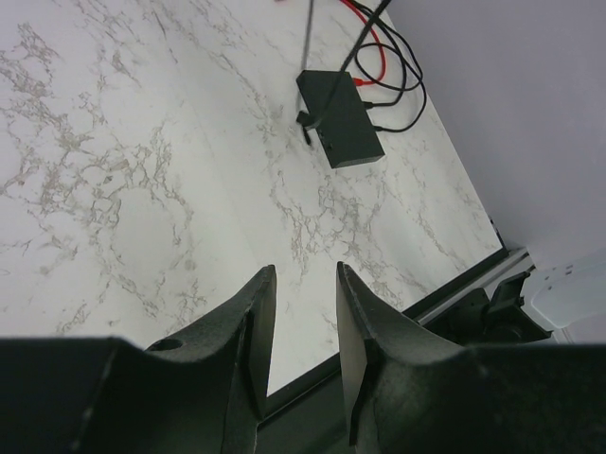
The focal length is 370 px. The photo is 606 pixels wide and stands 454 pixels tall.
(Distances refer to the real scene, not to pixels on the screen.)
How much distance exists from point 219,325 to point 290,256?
395mm

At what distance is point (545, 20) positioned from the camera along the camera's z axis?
647mm

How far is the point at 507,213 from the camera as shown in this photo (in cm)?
79.2

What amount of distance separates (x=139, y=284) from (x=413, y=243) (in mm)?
417

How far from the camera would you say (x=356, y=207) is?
56.9 centimetres

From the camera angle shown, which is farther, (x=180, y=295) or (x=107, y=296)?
(x=180, y=295)

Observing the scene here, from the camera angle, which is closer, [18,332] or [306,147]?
[18,332]

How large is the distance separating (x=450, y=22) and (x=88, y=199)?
0.766 metres

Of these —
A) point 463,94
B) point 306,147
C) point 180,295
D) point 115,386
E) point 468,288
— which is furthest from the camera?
point 463,94

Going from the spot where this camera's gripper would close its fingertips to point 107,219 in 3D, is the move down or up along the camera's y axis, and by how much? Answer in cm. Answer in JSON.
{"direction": "up", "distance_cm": 2.7}

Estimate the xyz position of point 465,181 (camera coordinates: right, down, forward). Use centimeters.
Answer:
(31.7, -9.6, 74.7)

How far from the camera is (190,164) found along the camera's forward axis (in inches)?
17.77

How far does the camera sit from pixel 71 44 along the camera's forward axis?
42.3cm

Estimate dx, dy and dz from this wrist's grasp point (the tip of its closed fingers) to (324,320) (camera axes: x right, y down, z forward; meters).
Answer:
(0.022, 0.100, 0.330)

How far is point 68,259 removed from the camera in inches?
13.97

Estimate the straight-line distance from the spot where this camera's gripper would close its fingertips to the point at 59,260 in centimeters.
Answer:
31.1

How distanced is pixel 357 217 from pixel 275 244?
151 mm

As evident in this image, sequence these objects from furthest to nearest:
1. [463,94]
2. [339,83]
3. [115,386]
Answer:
[463,94], [339,83], [115,386]

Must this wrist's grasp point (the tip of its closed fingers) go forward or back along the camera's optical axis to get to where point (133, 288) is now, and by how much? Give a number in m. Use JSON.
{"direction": "forward", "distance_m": 0.227}

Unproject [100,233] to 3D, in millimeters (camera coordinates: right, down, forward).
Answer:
(-212, 5, 376)

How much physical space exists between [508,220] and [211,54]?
2.200 feet

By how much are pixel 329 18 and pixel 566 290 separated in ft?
1.949

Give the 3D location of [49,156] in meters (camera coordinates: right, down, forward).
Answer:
(-0.264, -0.073, 0.375)

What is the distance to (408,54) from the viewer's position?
802mm

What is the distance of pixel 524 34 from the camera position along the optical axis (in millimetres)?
676

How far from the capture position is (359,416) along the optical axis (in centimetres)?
8.8

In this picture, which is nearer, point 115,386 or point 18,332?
point 115,386
